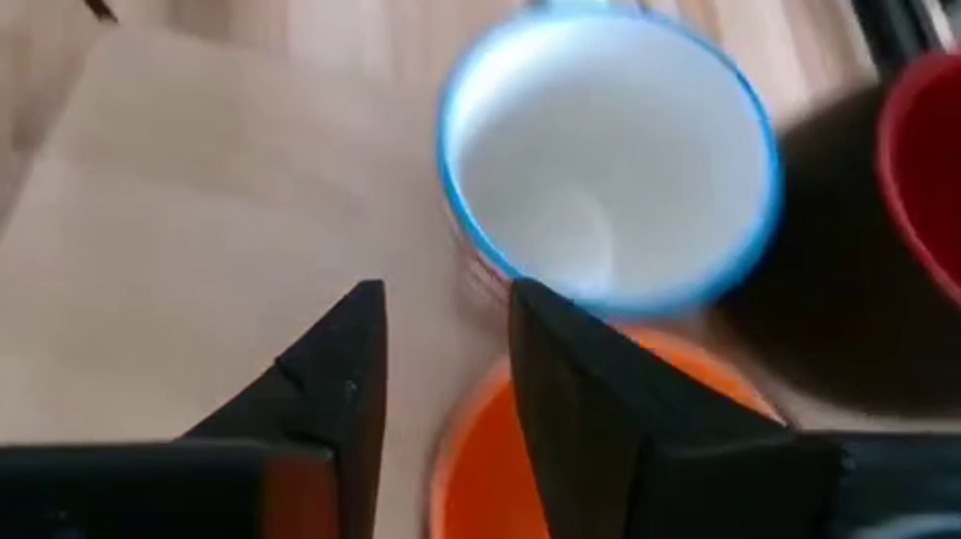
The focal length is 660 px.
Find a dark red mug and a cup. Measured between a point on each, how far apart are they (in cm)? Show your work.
Dark red mug: at (878, 306), depth ~ 16.5 cm
Cup: at (603, 98), depth ~ 17.4 cm
Difference in the image plane ~ 8.6 cm
Depth difference = 17.4 - 16.5 = 0.9 cm
Total distance = sqrt(difference in the image plane**2 + depth difference**2) = sqrt(8.6**2 + 0.9**2) = 8.6 cm
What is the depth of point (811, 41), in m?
0.347
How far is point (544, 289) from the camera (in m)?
0.101
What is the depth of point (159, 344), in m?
0.256
